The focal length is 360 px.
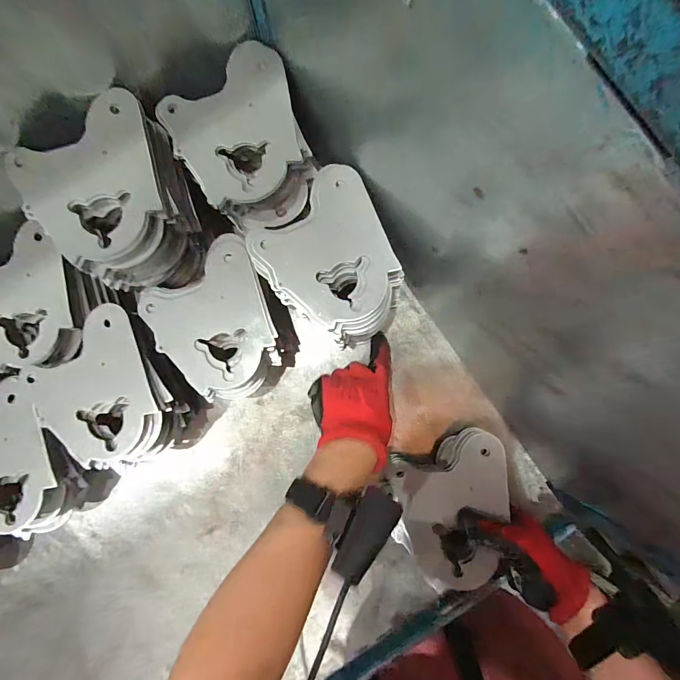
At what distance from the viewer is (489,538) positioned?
384 millimetres

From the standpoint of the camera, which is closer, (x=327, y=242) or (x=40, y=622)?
(x=327, y=242)

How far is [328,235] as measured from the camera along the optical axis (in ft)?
1.240

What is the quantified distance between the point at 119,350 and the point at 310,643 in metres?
0.419

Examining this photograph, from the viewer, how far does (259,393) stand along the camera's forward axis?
471 mm

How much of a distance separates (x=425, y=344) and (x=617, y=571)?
0.329 meters

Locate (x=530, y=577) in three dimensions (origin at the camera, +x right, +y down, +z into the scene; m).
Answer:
(0.189, 0.236, 0.361)

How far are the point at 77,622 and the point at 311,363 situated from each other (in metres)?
0.456

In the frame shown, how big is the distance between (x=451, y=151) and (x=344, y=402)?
28.3 centimetres

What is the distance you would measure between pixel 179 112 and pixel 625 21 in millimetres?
384

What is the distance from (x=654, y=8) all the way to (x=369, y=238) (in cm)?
27.9

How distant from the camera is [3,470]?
1.305ft

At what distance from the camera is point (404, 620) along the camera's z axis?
45.2 cm

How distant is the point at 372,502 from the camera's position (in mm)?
294

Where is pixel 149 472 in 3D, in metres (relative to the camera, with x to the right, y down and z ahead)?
(-0.243, 0.168, 0.464)

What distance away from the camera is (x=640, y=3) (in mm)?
99

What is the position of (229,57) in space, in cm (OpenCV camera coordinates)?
(-11.0, -28.1, 36.3)

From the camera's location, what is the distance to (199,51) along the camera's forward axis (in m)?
0.354

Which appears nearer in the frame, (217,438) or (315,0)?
(315,0)

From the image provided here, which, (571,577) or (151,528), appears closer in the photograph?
(571,577)

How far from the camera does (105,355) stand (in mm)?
382
